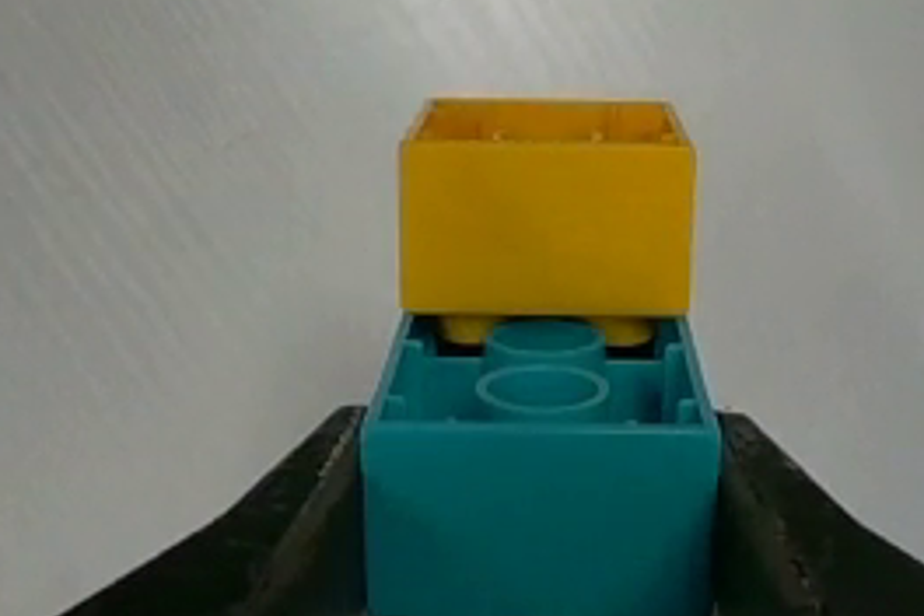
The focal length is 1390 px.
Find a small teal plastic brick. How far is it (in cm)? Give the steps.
Pixel: (537, 463)
Edge pixels: (365, 479), (715, 483)
Apparent size = √((715 − 365)² + (483 − 479)²) = 350 px
Actual size ≈ 3.1 cm
Depth = focal length × actual size / apparent size = 1390 × 3.1 / 350 = 12.3 cm
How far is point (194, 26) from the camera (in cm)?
26.2
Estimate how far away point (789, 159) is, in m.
0.281
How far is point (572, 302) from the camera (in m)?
0.148
